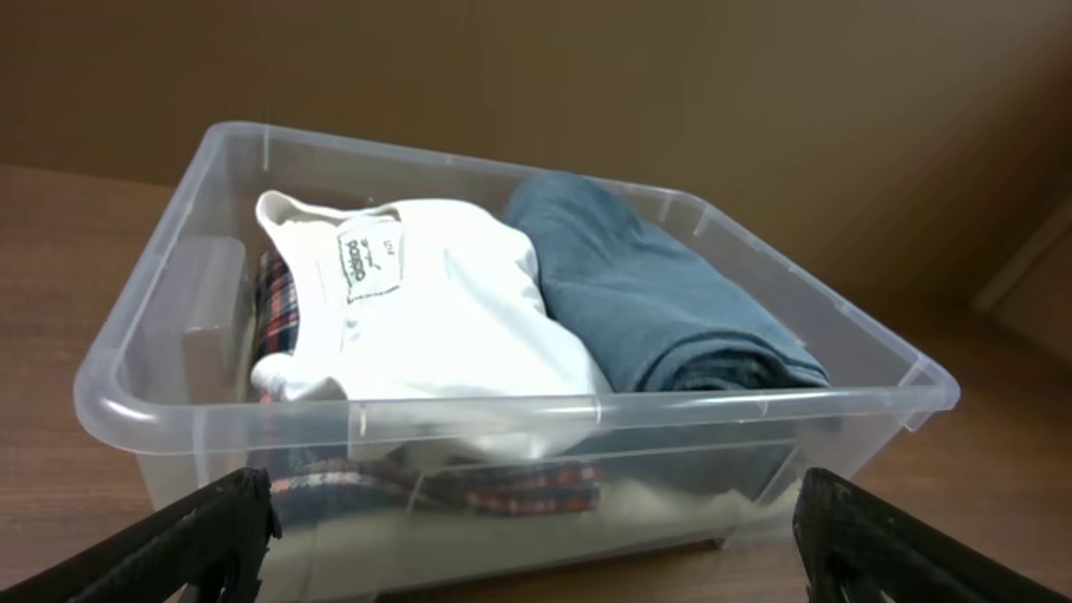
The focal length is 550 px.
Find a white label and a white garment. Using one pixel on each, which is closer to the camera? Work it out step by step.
White label: pixel (371, 242), depth ≈ 27.5 cm
White garment: pixel (426, 325), depth ≈ 23.8 cm
Depths: 23.8 < 27.5
Closer to the camera: white garment
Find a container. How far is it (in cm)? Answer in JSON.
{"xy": [734, 443], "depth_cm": 24.2}
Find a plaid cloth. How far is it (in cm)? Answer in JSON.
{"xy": [325, 484], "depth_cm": 18.2}
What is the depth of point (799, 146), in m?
0.676
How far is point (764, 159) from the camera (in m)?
0.677
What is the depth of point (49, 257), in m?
0.393
